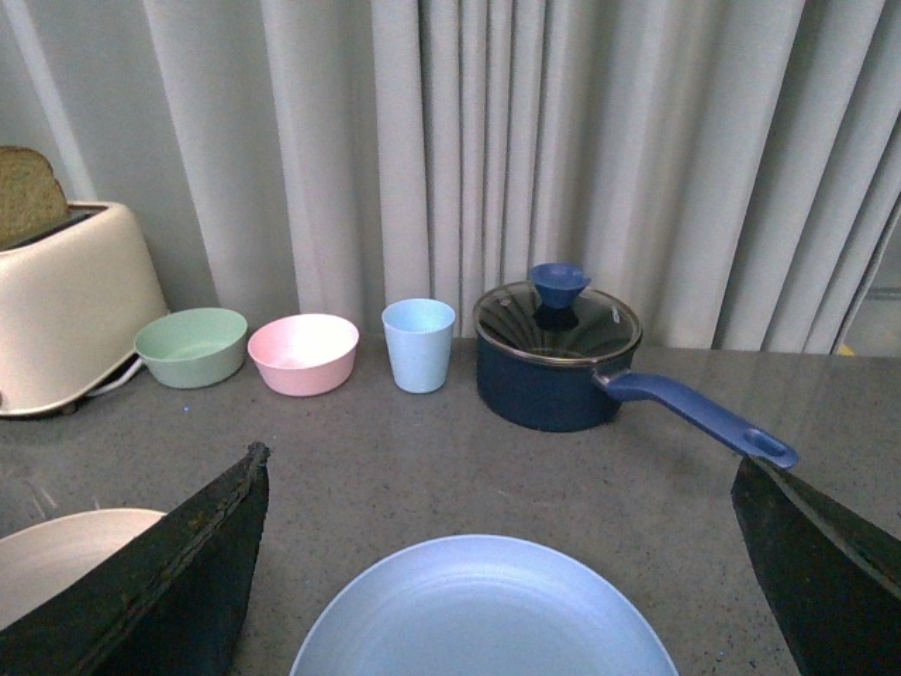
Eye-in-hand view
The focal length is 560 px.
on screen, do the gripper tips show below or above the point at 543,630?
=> above
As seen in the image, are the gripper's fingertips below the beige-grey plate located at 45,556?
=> no
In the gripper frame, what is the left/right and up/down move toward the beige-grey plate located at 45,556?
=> left by 29.5 cm and down by 25.7 cm
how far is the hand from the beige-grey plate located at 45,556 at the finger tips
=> 43.4 cm
